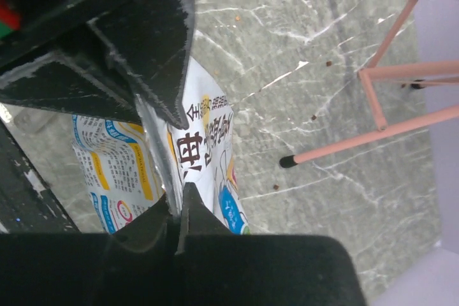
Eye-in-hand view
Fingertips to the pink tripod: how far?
I estimate 17.0 in.
